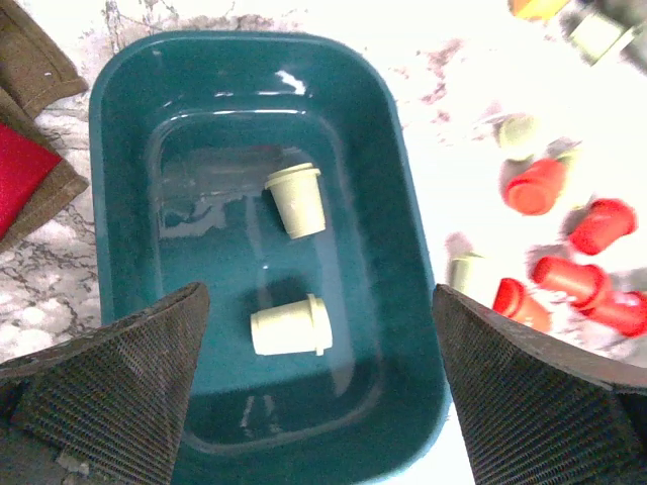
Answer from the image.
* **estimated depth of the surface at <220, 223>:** 25.4 cm
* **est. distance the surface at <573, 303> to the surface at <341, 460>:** 21.4 cm
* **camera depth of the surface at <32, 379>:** 6.5 cm
